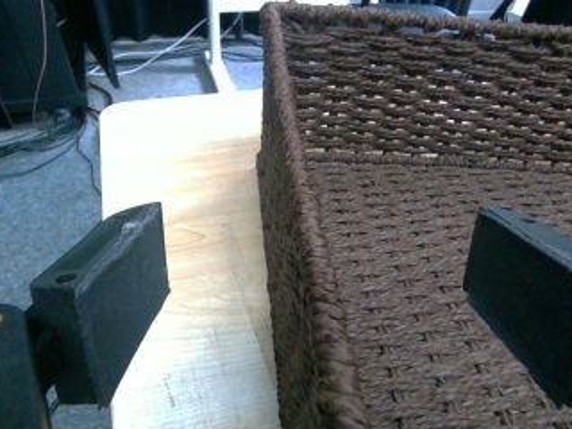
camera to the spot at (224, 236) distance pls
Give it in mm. 257 millimeters
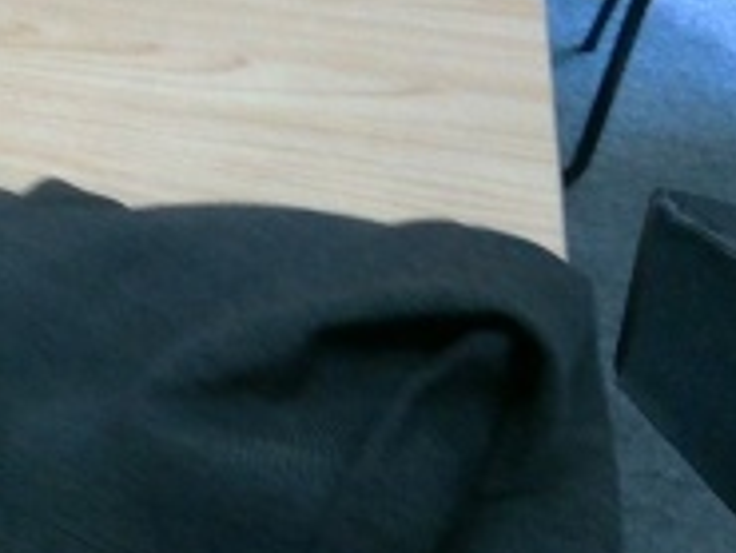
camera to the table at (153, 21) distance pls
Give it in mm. 311 millimeters
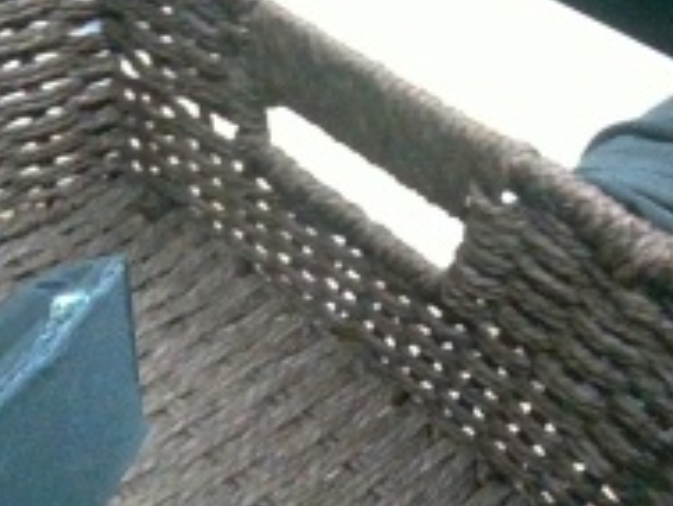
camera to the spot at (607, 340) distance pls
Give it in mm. 183 millimeters
